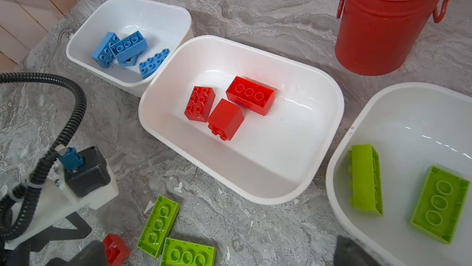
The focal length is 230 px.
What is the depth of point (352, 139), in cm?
23.8
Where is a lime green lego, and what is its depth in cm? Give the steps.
Location: (440, 204)
Edge pixels: (429, 235), (451, 173)
Apparent size = sqrt((451 - 429)**2 + (235 - 173)**2) = 66 px
Physical size ~ 6.4 cm
Depth = focal length * physical size / apparent size = 230 * 6.4 / 66 = 22.3 cm
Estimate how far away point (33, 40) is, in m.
0.642
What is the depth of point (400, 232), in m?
0.241
